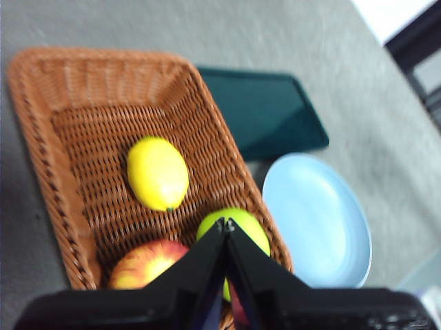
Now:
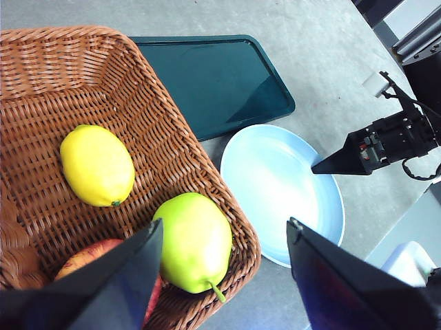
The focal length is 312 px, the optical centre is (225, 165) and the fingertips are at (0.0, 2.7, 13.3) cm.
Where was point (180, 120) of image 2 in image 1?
[230, 143]
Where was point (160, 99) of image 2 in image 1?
[215, 122]
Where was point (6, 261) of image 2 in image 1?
[80, 245]
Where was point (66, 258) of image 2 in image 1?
[120, 253]
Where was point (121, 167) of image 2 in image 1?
[179, 177]
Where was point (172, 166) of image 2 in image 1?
[218, 182]
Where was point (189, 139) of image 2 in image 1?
[237, 161]
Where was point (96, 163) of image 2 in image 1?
[160, 171]
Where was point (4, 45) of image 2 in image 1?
[94, 62]
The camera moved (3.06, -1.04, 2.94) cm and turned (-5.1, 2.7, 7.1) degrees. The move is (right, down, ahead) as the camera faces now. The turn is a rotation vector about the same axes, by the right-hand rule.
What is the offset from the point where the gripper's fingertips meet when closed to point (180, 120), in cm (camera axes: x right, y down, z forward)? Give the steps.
Same point in image 1: (230, 143)
Lens distortion: small
Without the rotation = (230, 143) rotated by (5.1, -2.7, -7.1) degrees = (211, 115)
Disparity in x = 211 − 180 = 31 px
Pixels from centre = 211 − 225 = -14 px
Depth = (focal length × move right − pixels from centre × move ahead) / disparity = (312 × 3.06 − (-14) × 2.94) / 31 = (954.72 − (-41.16)) / 31 = 995.88 / 31 = 32.1 cm
Right of the camera = (x − centre x) × depth / focal length = (180 − 225) × 32.1 / 312 = -4.6 cm
Down from the camera = (y − centre y) × depth / focal length = (120 − 165) × 32.1 / 312 = -4.6 cm
From the fingertips = (right, down, depth) − fingertips = (-4.6, -4.6, 32.1) − (0.0, 2.7, 13.3) = (-4.6, -7.3, 18.8) cm
Would the fingertips close on that exact spot? no
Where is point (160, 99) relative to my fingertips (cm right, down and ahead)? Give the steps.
Same point in image 1: (215, 122)
Lens distortion: small
Without the rotation = (215, 122) rotated by (5.1, -2.7, -7.1) degrees = (193, 96)
Disparity in x = 193 − 160 = 33 px
Pixels from centre = 193 − 225 = -32 px
Depth = (focal length × move right − pixels from centre × move ahead) / disparity = (312 × 3.06 − (-32) × 2.94) / 33 = (954.72 − (-94.08)) / 33 = 1048.8 / 33 = 31.8 cm
Right of the camera = (x − centre x) × depth / focal length = (160 − 225) × 31.8 / 312 = -6.6 cm
Down from the camera = (y − centre y) × depth / focal length = (99 − 165) × 31.8 / 312 = -6.7 cm
From the fingertips = (right, down, depth) − fingertips = (-6.6, -6.7, 31.8) − (0.0, 2.7, 13.3) = (-6.6, -9.4, 18.5) cm
Would the fingertips close on that exact spot? no
